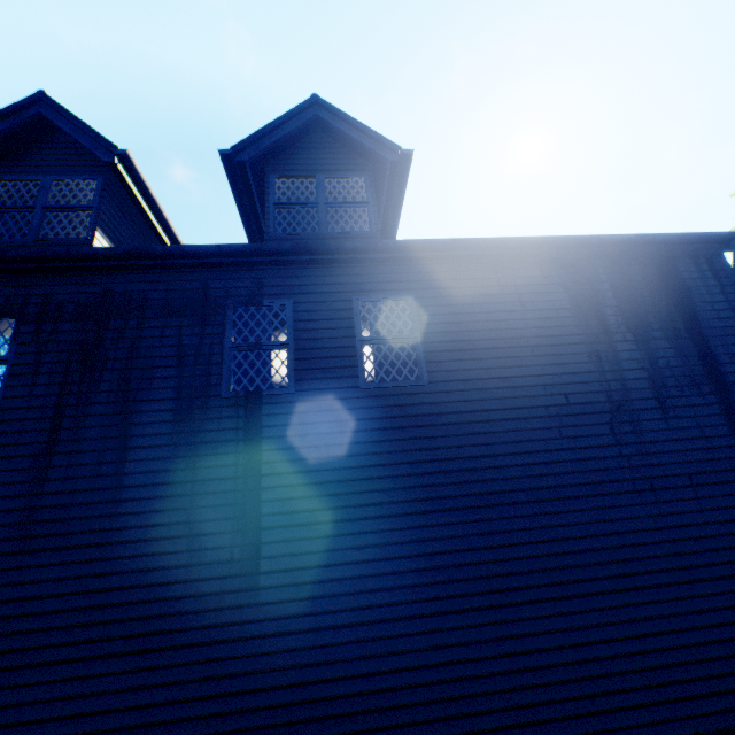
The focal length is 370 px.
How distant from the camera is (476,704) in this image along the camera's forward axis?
4.22 metres

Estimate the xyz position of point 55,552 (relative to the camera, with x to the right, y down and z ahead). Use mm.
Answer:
(-3798, 2259, 4477)

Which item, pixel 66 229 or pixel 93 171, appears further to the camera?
pixel 66 229

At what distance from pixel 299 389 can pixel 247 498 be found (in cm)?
163

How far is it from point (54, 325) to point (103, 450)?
2.20 m

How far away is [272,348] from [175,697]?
4305 millimetres

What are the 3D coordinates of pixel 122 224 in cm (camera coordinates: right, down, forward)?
(-486, -283, 729)

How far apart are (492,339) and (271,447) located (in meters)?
3.81

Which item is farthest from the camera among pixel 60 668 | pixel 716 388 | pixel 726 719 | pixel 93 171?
pixel 93 171

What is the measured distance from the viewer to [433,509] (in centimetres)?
496

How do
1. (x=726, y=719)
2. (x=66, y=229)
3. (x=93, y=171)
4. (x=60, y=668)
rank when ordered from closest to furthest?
(x=60, y=668)
(x=726, y=719)
(x=93, y=171)
(x=66, y=229)

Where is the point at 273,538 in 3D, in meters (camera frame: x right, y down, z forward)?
(-1.20, 2.18, 4.70)

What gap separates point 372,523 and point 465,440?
1755 millimetres

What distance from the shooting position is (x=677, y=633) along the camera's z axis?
4629mm

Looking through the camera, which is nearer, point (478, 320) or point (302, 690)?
point (302, 690)

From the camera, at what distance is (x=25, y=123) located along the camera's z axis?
6.66 metres

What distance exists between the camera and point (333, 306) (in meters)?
6.01

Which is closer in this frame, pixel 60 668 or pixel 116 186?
pixel 60 668

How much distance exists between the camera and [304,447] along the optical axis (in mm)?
5148

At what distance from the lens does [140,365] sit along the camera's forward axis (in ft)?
17.7

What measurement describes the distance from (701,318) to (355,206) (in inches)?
257

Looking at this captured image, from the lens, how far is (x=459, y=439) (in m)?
5.34

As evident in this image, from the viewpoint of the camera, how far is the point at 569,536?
4961mm
